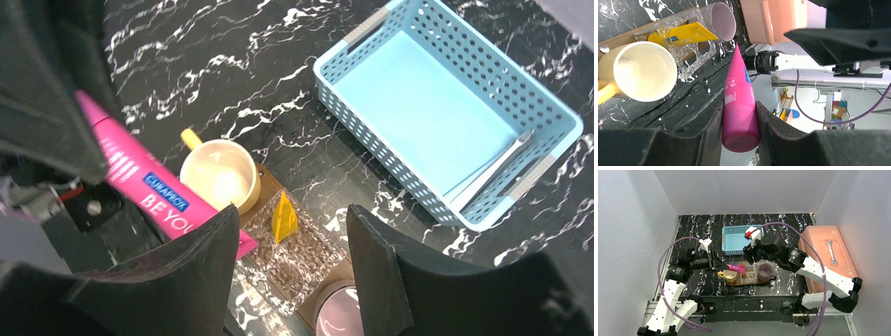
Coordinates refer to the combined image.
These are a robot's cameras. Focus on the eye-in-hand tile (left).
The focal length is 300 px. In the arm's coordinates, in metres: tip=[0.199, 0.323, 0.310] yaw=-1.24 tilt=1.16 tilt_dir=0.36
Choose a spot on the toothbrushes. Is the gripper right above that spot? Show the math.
Toothbrushes: at (494, 164)
Going straight down, the gripper lands at: (303, 236)
Offset right in the picture ≈ 0.273 m
Offset up in the picture ≈ 0.102 m
Picture right, in the arm's axes = (cos(yaw), sin(yaw)) = (cos(-1.24), sin(-1.24)) = (0.325, -0.946)
Picture up, in the arm's axes = (-sin(yaw), cos(yaw)) = (0.946, 0.325)
Move = offset right * picture right + offset up * picture up = 0.273 * (0.325, -0.946) + 0.102 * (0.946, 0.325) = (0.185, -0.225) m
Goal = tip + move = (0.199, 0.323) + (0.185, -0.225) = (0.384, 0.098) m
Distance to move = sqrt(0.185^2 + (-0.225)^2) = 0.291 m
Lined up (within 0.02 m)? 0.291 >= 0.02, so no
